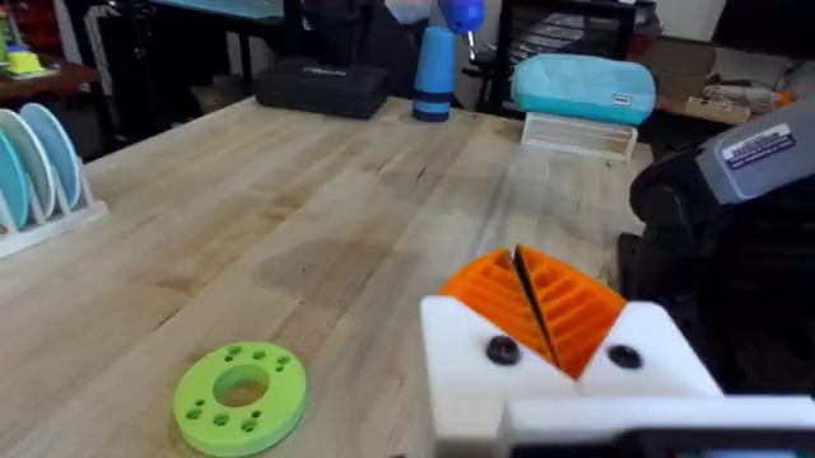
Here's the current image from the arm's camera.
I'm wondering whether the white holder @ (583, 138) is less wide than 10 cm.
Yes
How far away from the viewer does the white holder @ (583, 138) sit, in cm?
80.4
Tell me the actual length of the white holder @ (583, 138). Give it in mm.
186
